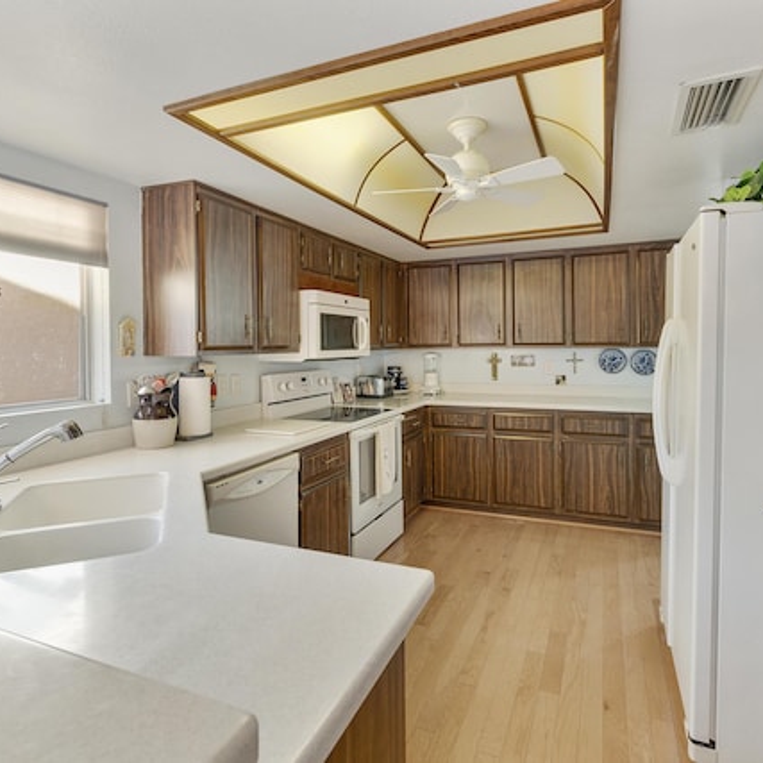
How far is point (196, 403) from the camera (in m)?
2.465
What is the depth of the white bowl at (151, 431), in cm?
227.9
